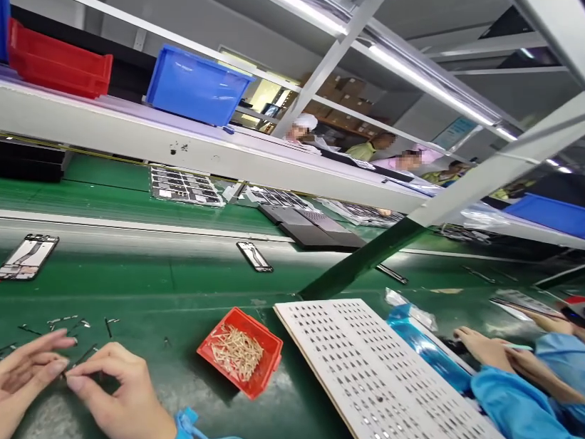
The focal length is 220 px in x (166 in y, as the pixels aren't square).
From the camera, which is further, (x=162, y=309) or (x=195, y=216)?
(x=195, y=216)

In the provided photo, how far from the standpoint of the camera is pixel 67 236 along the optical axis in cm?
43.9

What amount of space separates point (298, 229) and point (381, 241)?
607 mm

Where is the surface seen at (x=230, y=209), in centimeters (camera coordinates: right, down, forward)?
(-29.6, -6.1, 112.2)

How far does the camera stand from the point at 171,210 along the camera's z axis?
2.590 feet

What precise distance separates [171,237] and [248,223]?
458mm

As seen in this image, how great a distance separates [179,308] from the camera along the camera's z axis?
0.468 meters

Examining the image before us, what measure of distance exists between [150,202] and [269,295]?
602 millimetres

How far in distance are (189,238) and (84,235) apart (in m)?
0.340

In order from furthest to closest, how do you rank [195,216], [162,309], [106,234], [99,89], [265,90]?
[265,90] → [195,216] → [106,234] → [162,309] → [99,89]

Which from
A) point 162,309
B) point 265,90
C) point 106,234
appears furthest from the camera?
point 265,90

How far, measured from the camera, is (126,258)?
501 mm

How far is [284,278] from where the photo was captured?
2.683 ft

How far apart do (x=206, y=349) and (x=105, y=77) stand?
638 millimetres

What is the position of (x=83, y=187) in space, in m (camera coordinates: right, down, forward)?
(-0.778, -0.159, 0.635)

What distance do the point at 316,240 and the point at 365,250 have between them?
1.851ft

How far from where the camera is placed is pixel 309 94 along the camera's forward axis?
0.906 meters

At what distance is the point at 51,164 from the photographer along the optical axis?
518 millimetres

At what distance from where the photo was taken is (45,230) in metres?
0.411

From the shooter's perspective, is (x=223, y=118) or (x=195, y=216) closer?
(x=223, y=118)

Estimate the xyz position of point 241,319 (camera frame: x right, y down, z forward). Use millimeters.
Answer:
(-110, 294, 514)

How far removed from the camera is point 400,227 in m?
0.643
